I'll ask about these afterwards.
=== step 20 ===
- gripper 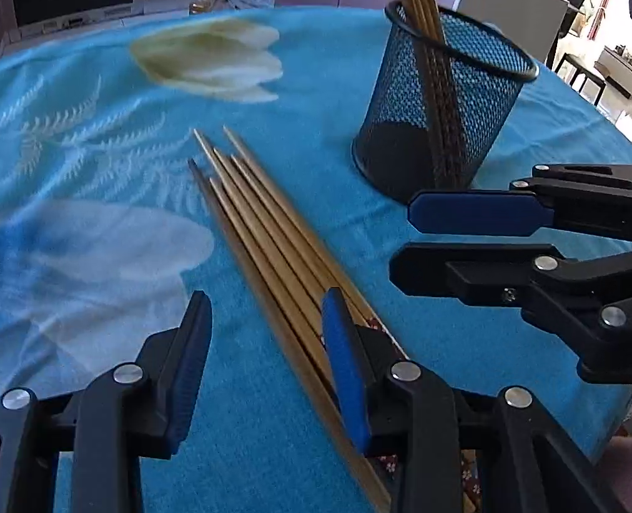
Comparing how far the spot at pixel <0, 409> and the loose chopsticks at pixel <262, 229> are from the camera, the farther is the loose chopsticks at pixel <262, 229>.
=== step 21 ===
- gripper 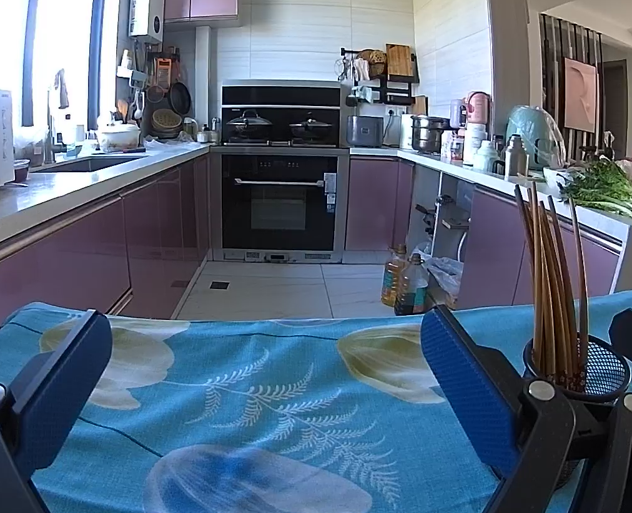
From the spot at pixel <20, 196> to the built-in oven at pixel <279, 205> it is 186 cm.
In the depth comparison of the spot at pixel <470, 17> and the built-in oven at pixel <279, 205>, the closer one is the spot at pixel <470, 17>.
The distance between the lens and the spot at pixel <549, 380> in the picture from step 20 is 17 cm.
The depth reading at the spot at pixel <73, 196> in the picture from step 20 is 17 cm.
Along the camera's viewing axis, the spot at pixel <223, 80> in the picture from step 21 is 264 cm out.
